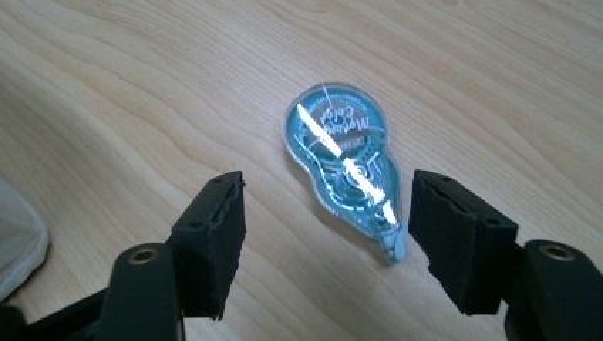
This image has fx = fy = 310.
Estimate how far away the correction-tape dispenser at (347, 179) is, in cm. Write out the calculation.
Actual size ≈ 7.7 cm
Opposite edges: (323, 84), (361, 232)
Apparent size = √((361 − 323)² + (232 − 84)²) = 153 px
Depth = focal length × actual size ÷ apparent size = 310 × 7.7 ÷ 153 = 15.6 cm
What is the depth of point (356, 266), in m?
0.134
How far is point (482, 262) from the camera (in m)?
0.069
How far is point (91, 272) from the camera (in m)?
0.132
